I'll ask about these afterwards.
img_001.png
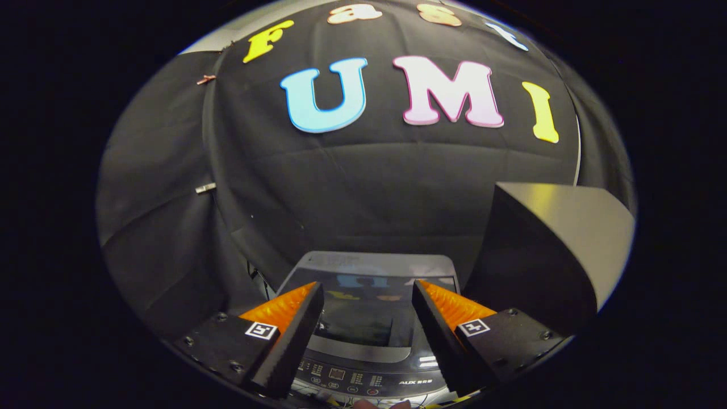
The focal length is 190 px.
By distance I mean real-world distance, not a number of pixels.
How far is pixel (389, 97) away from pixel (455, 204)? approximately 18.4 inches
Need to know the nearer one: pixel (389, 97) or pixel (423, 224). pixel (389, 97)
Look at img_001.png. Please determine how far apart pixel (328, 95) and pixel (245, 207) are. approximately 26.3 inches
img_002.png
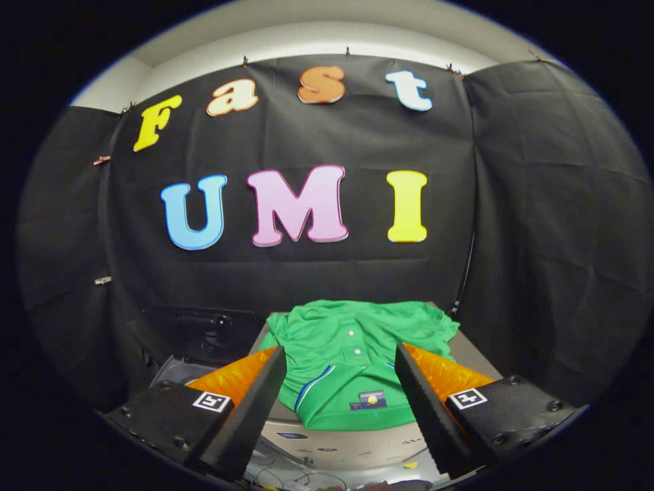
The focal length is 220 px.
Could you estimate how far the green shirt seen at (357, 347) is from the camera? approximately 12.4 inches
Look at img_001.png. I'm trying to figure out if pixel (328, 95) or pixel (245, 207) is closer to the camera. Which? pixel (328, 95)
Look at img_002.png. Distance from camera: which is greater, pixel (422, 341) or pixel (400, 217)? pixel (400, 217)
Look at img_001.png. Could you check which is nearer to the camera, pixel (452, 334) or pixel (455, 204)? pixel (452, 334)
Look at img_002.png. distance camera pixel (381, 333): approximately 13.5 inches
